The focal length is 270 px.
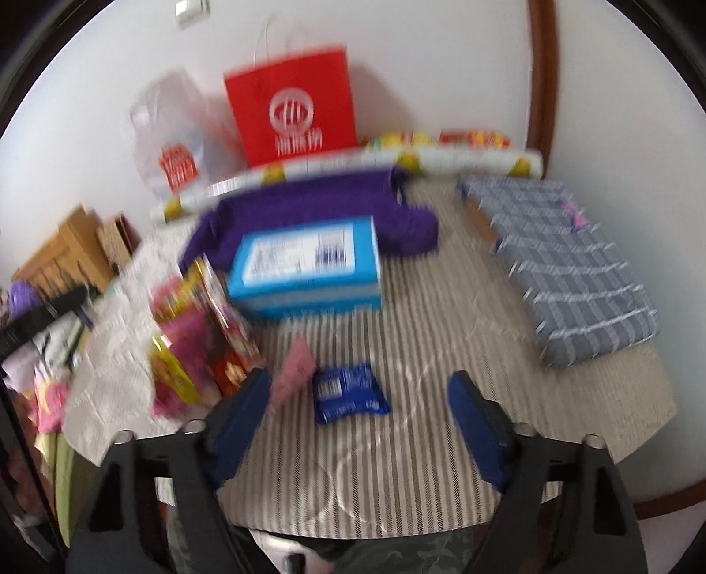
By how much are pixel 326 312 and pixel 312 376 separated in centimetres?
7.6

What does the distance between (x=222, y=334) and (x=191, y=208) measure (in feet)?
1.265

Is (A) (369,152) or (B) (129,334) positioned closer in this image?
(B) (129,334)

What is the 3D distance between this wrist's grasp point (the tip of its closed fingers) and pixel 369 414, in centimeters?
11.0

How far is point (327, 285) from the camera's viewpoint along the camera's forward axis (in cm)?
25.7

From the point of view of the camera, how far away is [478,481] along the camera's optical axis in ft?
0.554

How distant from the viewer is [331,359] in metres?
0.259

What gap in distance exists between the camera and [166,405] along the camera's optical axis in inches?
7.88

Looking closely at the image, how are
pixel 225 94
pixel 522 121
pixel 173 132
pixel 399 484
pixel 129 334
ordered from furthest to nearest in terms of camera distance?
pixel 522 121 → pixel 225 94 → pixel 173 132 → pixel 129 334 → pixel 399 484

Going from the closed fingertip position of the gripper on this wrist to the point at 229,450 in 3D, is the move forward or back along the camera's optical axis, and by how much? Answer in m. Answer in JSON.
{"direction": "back", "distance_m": 0.061}

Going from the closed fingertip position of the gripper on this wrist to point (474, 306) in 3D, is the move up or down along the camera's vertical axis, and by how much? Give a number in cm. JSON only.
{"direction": "up", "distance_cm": 3.0}

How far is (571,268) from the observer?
27.0cm

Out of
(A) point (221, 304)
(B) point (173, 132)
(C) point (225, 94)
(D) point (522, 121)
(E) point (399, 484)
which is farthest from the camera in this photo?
(D) point (522, 121)

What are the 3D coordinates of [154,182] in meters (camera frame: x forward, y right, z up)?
(0.452, -0.469, 0.273)

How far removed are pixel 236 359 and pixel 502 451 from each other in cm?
24.1

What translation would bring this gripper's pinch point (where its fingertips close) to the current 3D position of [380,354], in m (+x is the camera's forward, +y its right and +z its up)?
(0.129, 0.020, -0.015)

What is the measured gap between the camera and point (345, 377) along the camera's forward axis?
229mm

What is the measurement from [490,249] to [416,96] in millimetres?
431

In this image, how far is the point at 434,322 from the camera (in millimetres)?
274

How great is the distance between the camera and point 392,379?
24.0 centimetres

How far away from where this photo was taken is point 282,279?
0.258 meters

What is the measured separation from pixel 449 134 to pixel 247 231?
1.575ft

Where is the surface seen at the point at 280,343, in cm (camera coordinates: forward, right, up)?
(27.8, -8.3, -4.5)

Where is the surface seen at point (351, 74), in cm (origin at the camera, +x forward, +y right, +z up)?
(44.8, -1.4, 49.7)

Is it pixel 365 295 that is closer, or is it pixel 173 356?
pixel 173 356

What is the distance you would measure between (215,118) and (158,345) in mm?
491

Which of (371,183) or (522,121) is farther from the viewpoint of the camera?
(522,121)
